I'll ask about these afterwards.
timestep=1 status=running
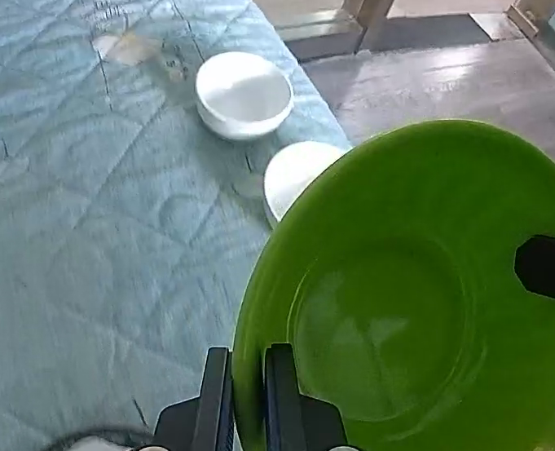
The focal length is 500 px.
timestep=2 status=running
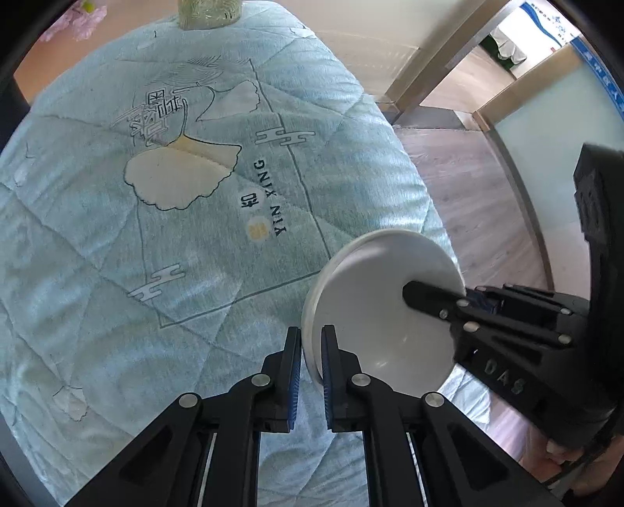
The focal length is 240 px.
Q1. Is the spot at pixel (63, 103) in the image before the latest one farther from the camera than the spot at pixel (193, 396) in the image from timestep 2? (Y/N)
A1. Y

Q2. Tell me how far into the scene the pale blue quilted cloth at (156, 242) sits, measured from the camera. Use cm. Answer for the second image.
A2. 10.8 centimetres

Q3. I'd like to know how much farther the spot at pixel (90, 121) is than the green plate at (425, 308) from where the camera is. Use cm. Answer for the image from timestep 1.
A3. 34.2 centimetres

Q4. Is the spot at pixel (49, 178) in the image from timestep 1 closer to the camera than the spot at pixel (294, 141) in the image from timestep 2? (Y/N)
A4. N

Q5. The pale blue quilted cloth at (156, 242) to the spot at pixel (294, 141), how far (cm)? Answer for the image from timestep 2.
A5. 10.1 centimetres

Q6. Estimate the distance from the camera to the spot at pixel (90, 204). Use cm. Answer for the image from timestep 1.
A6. 46.1 centimetres

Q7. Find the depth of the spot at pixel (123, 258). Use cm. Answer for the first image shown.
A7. 44.4 centimetres

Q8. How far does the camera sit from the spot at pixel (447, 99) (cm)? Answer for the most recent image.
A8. 99.0 centimetres

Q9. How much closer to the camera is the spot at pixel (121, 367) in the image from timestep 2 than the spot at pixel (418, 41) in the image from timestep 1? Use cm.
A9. 142.7 centimetres

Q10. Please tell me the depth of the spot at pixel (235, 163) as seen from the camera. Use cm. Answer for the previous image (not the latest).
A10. 51.9 centimetres

